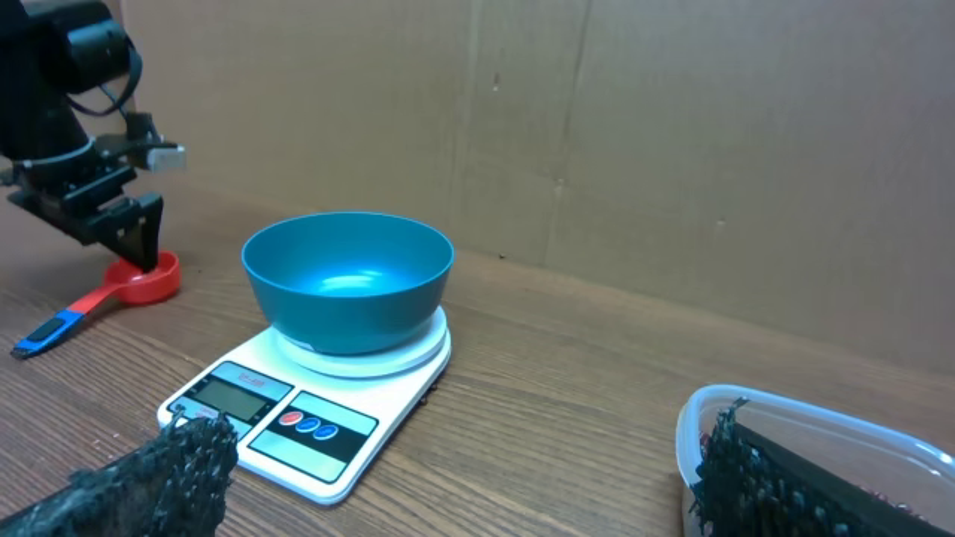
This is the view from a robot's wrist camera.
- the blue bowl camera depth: 0.460 m
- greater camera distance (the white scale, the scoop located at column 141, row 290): The scoop
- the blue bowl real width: 0.136 m
